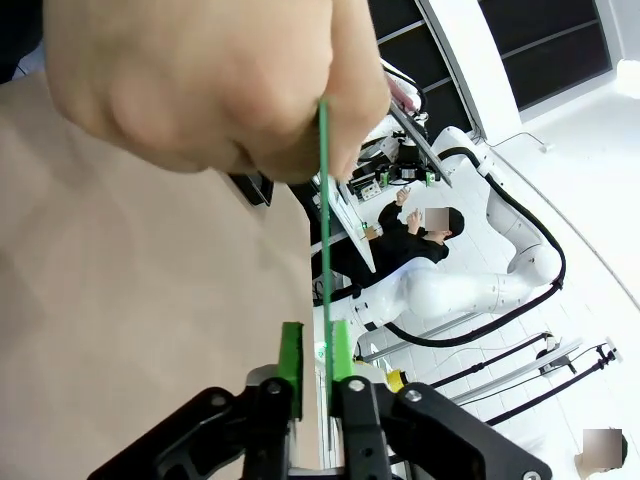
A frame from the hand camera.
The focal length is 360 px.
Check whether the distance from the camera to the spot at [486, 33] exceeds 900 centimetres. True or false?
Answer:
false
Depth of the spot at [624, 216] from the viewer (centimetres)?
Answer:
about 255.2 centimetres
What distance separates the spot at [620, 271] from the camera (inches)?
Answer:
about 89.8 inches
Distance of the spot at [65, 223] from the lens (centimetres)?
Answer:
about 26.5 centimetres
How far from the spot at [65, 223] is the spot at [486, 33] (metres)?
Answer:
about 4.868 metres
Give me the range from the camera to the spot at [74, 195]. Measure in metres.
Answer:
about 0.285 metres
